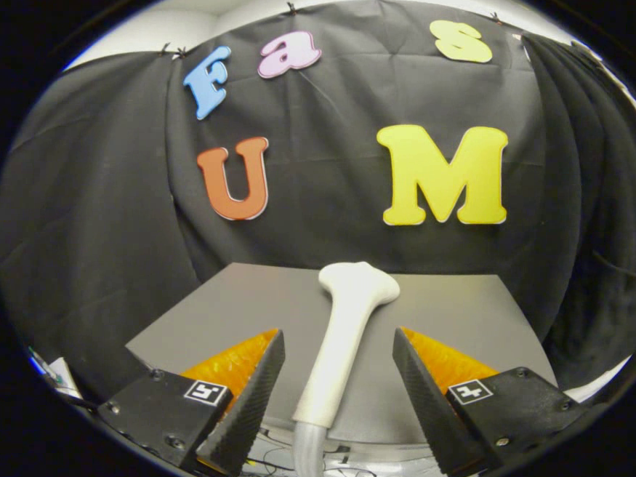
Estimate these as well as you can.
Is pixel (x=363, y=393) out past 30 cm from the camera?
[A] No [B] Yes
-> A
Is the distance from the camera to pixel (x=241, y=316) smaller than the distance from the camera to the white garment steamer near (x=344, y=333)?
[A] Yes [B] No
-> B
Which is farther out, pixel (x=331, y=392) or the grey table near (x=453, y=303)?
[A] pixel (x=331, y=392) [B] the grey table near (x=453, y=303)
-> B
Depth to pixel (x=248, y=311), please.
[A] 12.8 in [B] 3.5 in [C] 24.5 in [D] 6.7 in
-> A
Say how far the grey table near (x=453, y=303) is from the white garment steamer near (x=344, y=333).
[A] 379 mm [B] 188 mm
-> B
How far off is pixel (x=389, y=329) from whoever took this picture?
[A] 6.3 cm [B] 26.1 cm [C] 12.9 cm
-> B
